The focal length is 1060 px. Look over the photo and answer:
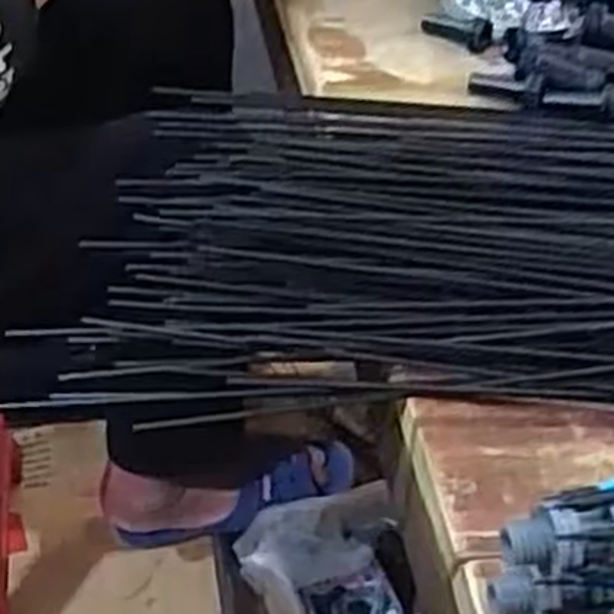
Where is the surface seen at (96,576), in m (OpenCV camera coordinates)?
(-0.240, 0.310, 1.182)

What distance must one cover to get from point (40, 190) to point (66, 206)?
0.77 inches

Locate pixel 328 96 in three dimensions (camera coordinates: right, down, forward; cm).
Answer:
(1.0, -11.1, 59.9)

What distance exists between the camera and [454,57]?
25.18 inches

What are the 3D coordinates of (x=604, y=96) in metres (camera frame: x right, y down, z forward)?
(0.153, -0.107, 0.606)

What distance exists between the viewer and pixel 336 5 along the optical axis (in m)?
0.666

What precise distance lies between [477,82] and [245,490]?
21.10 inches

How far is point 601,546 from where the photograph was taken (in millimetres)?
326

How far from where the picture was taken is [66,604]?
1.170 metres

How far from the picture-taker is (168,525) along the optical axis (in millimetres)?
1027

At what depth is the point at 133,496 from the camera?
0.988 metres

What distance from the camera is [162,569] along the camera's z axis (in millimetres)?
1185

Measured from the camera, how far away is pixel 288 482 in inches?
41.57

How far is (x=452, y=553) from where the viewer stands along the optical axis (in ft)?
1.322

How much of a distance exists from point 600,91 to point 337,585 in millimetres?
534
